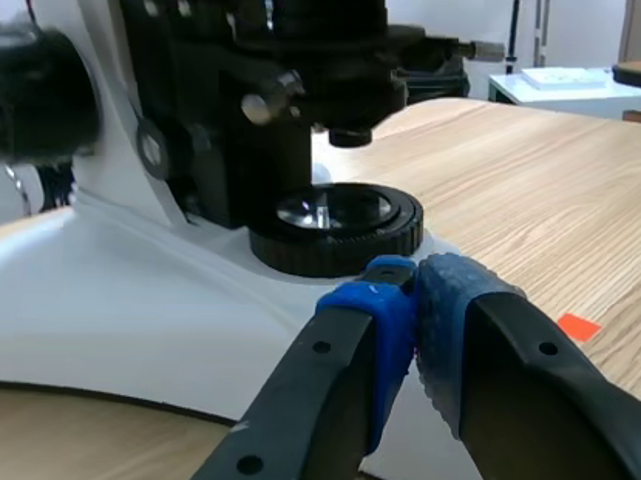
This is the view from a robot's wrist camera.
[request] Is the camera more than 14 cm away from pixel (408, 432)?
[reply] yes
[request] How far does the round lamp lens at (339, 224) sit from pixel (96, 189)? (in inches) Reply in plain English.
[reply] Pixel (96, 189) and the round lamp lens at (339, 224) sit about 5.4 in from each other.
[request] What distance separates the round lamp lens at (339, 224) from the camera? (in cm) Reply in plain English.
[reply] Seen from the camera, the round lamp lens at (339, 224) lies at a depth of 21.4 cm.
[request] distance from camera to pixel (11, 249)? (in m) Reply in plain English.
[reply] Pixel (11, 249) lies at roughly 0.281 m from the camera.
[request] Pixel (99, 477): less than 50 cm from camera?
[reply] yes
